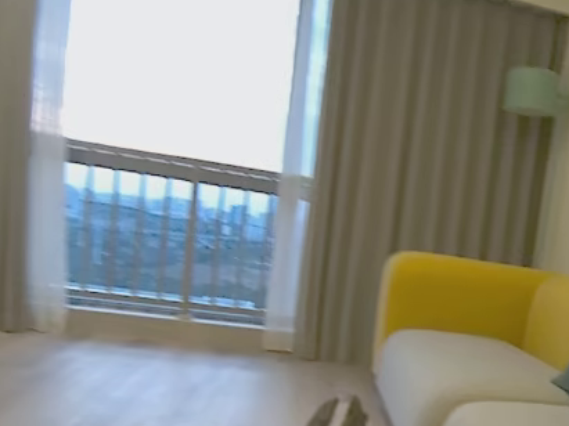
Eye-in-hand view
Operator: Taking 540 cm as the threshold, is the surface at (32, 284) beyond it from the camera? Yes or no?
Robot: no
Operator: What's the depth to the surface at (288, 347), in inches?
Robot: 145.0 in
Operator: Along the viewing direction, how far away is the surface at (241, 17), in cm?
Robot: 377.2 cm
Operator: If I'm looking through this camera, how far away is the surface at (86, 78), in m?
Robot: 3.807 m
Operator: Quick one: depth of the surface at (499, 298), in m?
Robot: 2.752 m
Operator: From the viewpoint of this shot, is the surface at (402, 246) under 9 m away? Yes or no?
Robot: yes
